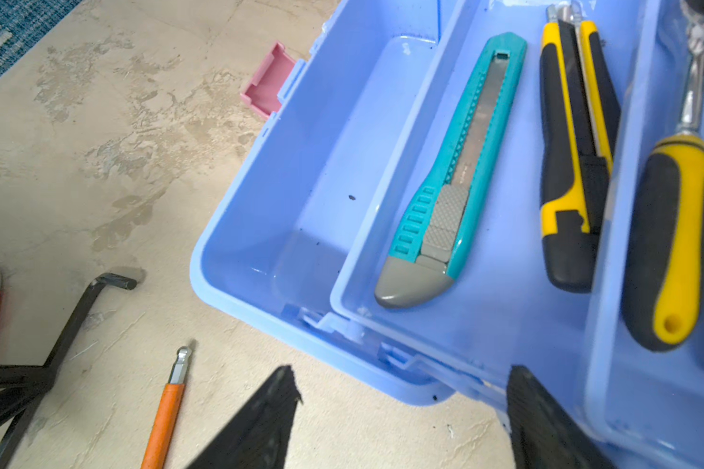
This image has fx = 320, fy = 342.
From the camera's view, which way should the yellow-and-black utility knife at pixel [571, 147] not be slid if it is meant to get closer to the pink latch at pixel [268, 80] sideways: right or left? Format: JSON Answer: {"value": "right"}
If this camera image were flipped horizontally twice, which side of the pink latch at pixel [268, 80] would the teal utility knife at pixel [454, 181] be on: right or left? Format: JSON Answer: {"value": "right"}
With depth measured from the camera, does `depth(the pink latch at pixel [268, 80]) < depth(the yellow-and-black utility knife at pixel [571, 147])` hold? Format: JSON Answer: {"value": "no"}
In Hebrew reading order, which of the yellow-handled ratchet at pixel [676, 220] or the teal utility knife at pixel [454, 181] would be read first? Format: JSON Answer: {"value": "the yellow-handled ratchet"}
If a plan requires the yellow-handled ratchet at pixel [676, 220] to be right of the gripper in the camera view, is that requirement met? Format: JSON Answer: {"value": "yes"}
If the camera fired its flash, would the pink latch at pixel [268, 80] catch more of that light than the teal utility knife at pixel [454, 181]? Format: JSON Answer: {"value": "no"}
